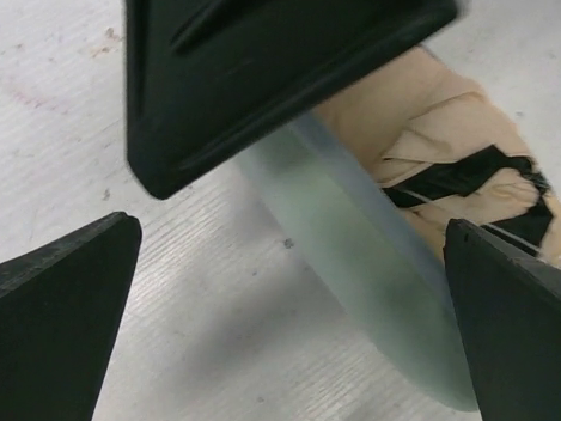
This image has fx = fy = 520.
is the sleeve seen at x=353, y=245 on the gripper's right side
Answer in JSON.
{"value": true}
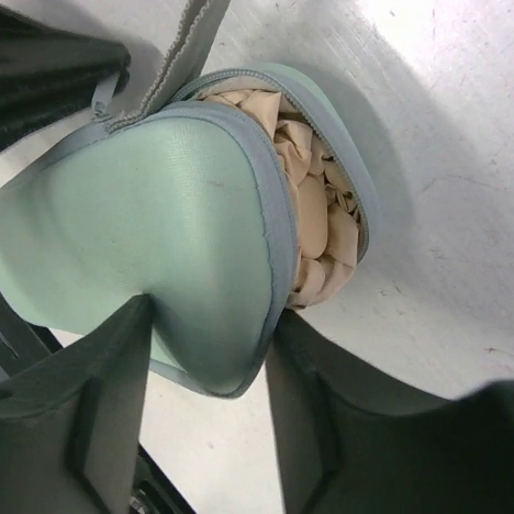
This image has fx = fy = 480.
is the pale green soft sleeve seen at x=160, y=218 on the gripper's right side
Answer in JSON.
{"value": false}
